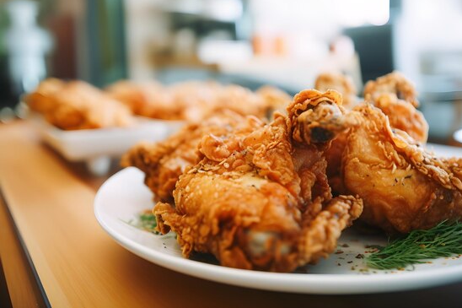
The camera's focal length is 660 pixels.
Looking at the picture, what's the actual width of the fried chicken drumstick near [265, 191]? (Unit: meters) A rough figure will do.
0.08 m
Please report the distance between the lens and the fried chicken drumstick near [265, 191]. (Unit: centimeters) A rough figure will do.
34 cm
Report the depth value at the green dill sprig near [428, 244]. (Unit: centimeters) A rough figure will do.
37 cm
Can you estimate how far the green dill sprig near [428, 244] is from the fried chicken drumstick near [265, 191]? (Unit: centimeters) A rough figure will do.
10 cm
